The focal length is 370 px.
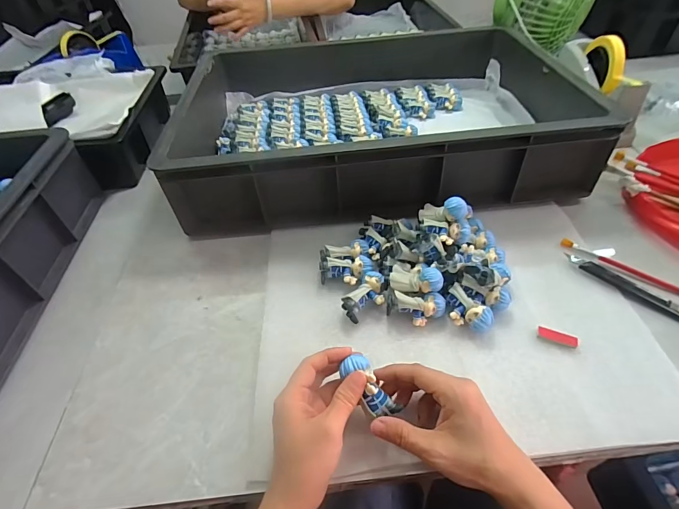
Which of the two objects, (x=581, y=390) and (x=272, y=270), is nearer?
(x=581, y=390)

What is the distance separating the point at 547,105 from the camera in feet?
1.901

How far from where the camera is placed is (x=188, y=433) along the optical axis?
345mm

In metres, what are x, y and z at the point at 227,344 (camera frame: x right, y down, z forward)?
(-0.124, 0.099, 0.408)

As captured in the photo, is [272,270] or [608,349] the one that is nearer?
[608,349]

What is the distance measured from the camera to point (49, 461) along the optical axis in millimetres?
334

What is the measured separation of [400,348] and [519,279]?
172 mm

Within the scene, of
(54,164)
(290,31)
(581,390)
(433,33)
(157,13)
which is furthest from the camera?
(157,13)

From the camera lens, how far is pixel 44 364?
394 mm

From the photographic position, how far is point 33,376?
15.22 inches

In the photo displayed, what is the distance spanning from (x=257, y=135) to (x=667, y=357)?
25.25 inches

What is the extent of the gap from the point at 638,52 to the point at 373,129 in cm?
74.0

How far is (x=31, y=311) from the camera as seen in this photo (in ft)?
1.436

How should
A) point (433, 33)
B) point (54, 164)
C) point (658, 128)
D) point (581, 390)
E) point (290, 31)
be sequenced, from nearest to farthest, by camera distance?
point (581, 390), point (54, 164), point (658, 128), point (433, 33), point (290, 31)

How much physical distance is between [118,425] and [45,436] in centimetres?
6.7

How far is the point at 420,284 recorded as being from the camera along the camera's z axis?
403 millimetres

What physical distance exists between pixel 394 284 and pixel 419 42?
0.640m

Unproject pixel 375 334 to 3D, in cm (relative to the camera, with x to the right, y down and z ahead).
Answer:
(4.0, 8.7, 40.2)

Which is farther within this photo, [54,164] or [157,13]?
[157,13]

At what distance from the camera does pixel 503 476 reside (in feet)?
0.869

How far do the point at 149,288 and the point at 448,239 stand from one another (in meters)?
0.376

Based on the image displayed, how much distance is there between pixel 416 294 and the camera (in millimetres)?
415

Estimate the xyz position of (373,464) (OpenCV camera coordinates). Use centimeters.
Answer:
(2.9, 17.9, 31.4)
